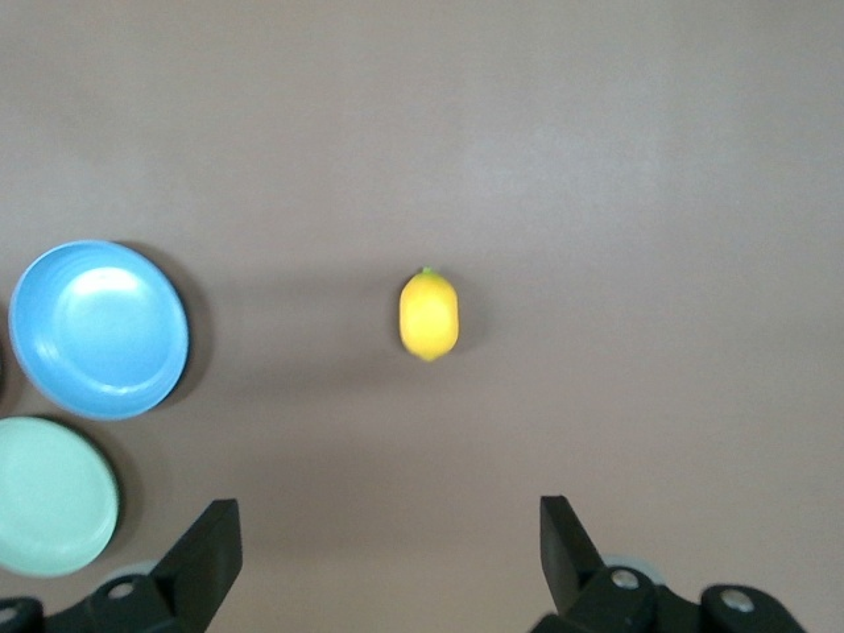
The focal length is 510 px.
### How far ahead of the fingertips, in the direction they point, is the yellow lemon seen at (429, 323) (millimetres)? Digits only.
324

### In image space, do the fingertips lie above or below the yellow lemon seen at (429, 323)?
below

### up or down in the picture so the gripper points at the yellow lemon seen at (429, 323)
up

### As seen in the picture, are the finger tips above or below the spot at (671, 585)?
above

